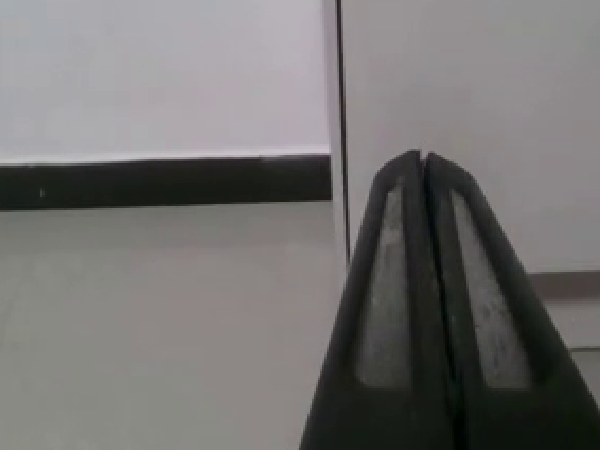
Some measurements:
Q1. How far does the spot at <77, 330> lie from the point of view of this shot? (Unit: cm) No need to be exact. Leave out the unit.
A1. 70

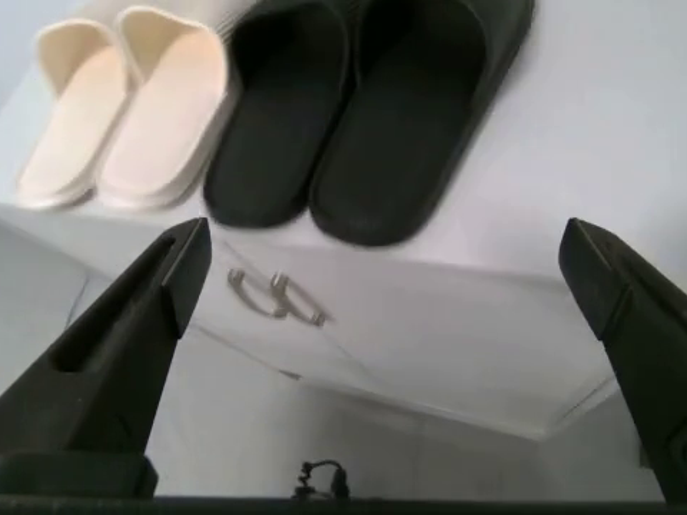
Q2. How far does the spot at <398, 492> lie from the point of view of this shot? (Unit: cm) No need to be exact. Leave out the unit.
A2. 87

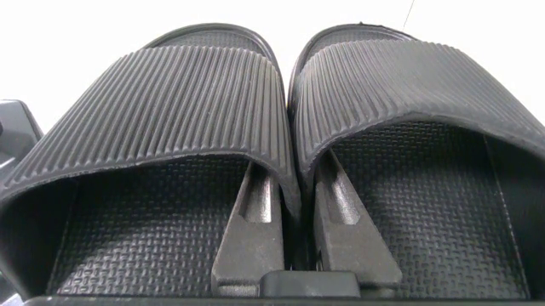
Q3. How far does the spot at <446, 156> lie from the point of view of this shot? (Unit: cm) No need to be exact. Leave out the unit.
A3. 12

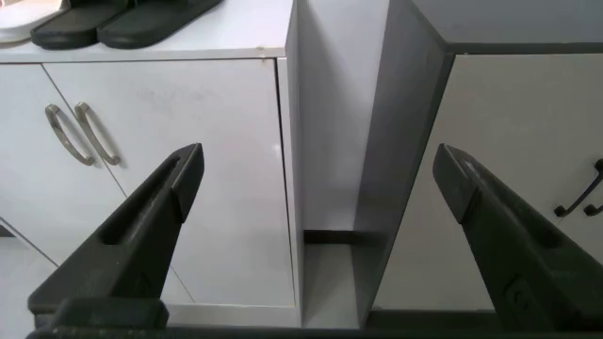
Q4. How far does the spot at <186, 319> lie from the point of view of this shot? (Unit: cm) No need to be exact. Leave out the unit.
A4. 79

